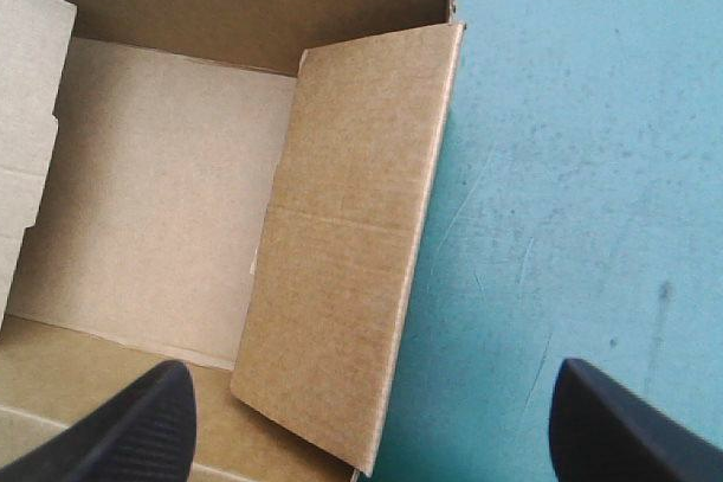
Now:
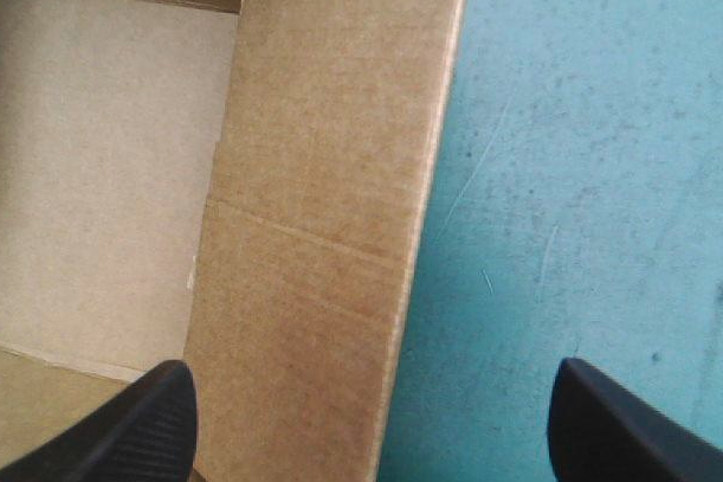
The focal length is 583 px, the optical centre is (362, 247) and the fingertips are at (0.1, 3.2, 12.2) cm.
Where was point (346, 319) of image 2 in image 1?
[371, 275]
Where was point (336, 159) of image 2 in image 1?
[367, 167]
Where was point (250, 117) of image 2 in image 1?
[304, 145]
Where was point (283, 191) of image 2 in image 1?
[327, 193]
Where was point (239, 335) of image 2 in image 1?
[291, 300]
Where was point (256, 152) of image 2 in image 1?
[307, 168]
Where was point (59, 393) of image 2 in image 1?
[135, 363]
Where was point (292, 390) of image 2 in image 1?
[331, 331]
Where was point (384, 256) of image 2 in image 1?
[399, 228]
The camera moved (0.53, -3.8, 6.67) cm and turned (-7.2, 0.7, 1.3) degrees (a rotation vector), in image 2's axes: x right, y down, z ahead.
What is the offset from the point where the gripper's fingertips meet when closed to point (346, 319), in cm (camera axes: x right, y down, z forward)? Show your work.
Match in image 1: (371, 275)
Lens distortion: small
Corrected for the turn = (371, 275) rotated by (7.2, -0.7, -1.3) degrees = (364, 202)
Disparity in y = 202 − 319 = -117 px
Pixels from centre = 202 − 247 = -45 px
Depth = (focal length × move down − pixels from centre × move ahead) ÷ disparity = (583 × (-3.8) − (-45) × 6.67) ÷ (-117) = (-2215.4 − (-300.15)) ÷ (-117) = -1915.25 ÷ (-117) = 16.4 cm
Right of the camera = (x − centre x) × depth ÷ focal length = (346 − 362) × 16.4 ÷ 583 = -0.5 cm
Down from the camera = (y − centre y) × depth ÷ focal length = (319 − 247) × 16.4 ÷ 583 = 2.0 cm
Offset = (right, down, depth) − fingertips = (-0.5, 2.0, 16.4) − (0.1, 3.2, 12.2) = (-0.6, -1.2, 4.2) cm
Would the fingertips close on that exact spot? no
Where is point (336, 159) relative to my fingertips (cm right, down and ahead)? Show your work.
Match in image 1: (367, 167)
Lens distortion: small
Corrected for the turn = (367, 167) rotated by (7.2, -0.7, -1.3) degrees = (357, 91)
Disparity in y = 91 − 159 = -68 px
Pixels from centre = 91 − 247 = -156 px
Depth = (focal length × move down − pixels from centre × move ahead) ÷ disparity = (583 × (-3.8) − (-156) × 6.67) ÷ (-68) = (-2215.4 − (-1040.52)) ÷ (-68) = -1174.88 ÷ (-68) = 17.3 cm
Right of the camera = (x − centre x) × depth ÷ focal length = (336 − 362) × 17.3 ÷ 583 = -0.8 cm
Down from the camera = (y − centre y) × depth ÷ focal length = (159 − 247) × 17.3 ÷ 583 = -2.6 cm
Offset = (right, down, depth) − fingertips = (-0.8, -2.6, 17.3) − (0.1, 3.2, 12.2) = (-0.9, -5.8, 5.1) cm
Would the fingertips close on that exact spot? no
